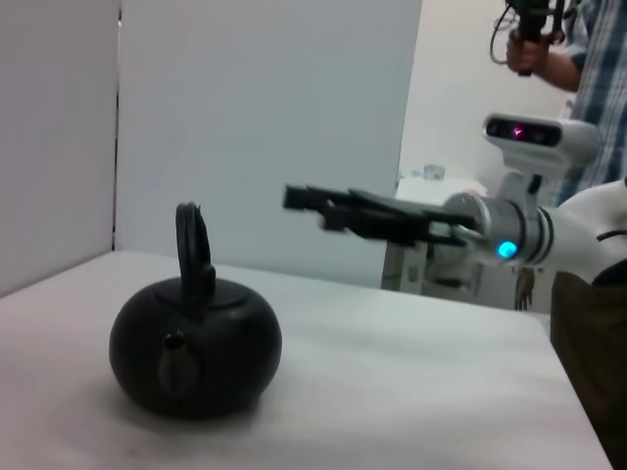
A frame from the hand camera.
what length is the handle @ [192, 242]
Answer in m. No need to be exact. Reply in plain English. Best guess, 0.07 meters.
How far does the camera sit from the handle @ [192, 242]? Answer in m. No need to be exact. Reply in plain English. Approximately 0.43 meters.
